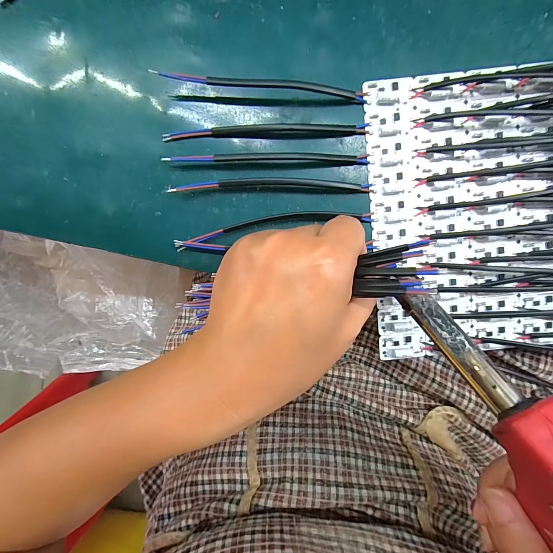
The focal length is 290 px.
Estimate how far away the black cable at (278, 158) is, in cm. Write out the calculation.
Endpoints: (161, 158), (367, 158)
Physical span ≈ 14.3 cm
Apparent span = 367 - 161 = 206 px
Distance = focal length × physical span / apparent span = 290 × 14.3 / 206 = 20.1 cm
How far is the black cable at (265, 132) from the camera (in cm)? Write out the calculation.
Endpoints: (164, 134), (365, 129)
Physical span ≈ 13.8 cm
Apparent span = √((365 - 164)² + (134 - 129)²) = 201 px
Distance = focal length × physical span / apparent span = 290 × 13.8 / 201 = 19.9 cm
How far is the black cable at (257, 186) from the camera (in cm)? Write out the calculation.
Endpoints: (168, 189), (371, 187)
Physical span ≈ 14.2 cm
Apparent span = √((371 - 168)² + (189 - 187)²) = 203 px
Distance = focal length × physical span / apparent span = 290 × 14.2 / 203 = 20.3 cm
